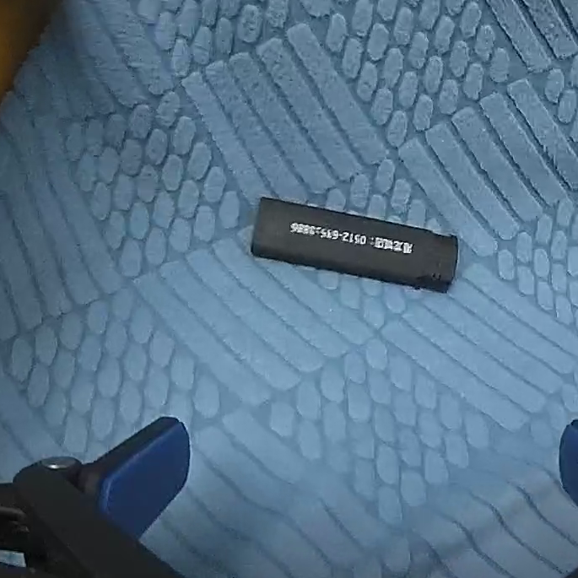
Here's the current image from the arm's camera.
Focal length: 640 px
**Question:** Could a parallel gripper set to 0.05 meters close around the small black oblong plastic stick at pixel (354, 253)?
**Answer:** yes

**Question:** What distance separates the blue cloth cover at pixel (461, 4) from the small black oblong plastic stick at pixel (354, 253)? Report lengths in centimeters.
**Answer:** 10.4 centimeters or so.

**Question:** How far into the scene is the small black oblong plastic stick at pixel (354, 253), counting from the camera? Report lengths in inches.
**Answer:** Around 9.6 inches.

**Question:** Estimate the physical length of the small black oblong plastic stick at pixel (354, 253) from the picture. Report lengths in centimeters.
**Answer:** Probably 8.1 centimeters.

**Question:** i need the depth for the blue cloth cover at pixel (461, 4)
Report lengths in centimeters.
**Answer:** About 21.9 centimeters.

